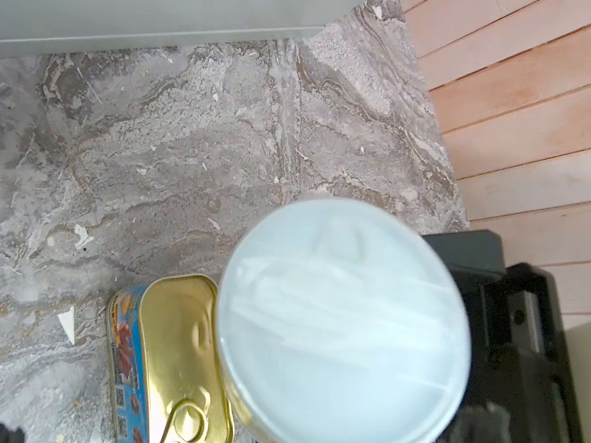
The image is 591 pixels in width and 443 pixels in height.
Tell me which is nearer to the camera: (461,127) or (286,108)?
(286,108)

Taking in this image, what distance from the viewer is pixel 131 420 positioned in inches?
9.54

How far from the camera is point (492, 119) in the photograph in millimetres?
675

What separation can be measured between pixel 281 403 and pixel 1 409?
0.182 meters

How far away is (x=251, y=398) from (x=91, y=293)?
0.579ft

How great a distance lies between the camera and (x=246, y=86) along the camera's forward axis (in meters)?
0.378

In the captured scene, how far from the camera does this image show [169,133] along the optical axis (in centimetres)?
31.4

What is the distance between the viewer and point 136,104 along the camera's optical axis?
0.296m

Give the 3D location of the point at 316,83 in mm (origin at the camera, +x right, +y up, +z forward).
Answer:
(18, 132, 452)

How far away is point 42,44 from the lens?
23.9cm

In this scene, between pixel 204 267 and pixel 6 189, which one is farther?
pixel 204 267

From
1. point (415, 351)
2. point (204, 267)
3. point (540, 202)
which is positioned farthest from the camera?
point (540, 202)

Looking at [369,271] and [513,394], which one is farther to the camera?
[513,394]

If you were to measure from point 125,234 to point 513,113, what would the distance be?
0.577 m

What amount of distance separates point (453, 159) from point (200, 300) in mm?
563

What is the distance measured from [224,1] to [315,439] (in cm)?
25.6

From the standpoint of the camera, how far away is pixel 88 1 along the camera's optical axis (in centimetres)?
21.6

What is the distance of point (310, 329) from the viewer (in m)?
0.131

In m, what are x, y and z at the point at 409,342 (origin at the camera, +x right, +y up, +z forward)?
(0.031, -0.032, 0.135)

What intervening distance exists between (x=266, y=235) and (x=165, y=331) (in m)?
0.130

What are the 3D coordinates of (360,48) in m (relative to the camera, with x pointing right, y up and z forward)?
(0.072, 0.189, 0.522)

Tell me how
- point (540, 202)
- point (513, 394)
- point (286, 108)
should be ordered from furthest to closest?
1. point (540, 202)
2. point (286, 108)
3. point (513, 394)

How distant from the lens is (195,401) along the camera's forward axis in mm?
249
